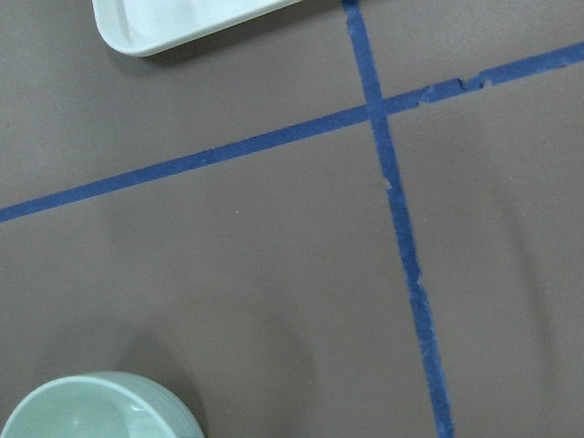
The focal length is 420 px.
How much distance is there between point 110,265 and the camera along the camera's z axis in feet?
0.965

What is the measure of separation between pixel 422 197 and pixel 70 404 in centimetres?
25.2

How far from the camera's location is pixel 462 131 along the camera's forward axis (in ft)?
0.778

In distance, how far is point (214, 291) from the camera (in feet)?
0.899

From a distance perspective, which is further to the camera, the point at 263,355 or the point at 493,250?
the point at 263,355

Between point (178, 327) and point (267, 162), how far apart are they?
0.407 ft

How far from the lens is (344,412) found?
252mm

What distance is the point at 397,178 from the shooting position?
246 mm

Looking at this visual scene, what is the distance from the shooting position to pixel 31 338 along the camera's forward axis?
31.0 centimetres

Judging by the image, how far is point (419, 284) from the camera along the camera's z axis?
24.2cm

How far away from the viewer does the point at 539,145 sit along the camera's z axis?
0.745 ft

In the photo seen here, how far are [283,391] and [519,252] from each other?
0.160 m

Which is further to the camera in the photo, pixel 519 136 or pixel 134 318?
pixel 134 318

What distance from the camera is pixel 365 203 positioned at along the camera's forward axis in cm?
25.0

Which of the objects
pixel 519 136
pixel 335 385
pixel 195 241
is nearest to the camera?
pixel 519 136

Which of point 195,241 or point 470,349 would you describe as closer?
point 470,349

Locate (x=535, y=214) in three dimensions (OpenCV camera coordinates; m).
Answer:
(0.131, -0.001, 0.228)

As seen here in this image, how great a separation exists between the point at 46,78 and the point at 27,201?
0.092m

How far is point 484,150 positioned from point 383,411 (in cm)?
16.0

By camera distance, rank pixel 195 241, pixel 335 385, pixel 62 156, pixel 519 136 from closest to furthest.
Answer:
pixel 519 136 < pixel 335 385 < pixel 195 241 < pixel 62 156

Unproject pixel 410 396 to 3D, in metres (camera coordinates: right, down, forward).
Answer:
(0.067, 0.103, 0.243)

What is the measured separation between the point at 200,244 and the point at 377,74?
153 millimetres

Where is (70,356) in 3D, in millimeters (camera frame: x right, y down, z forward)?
(-159, 99, 302)
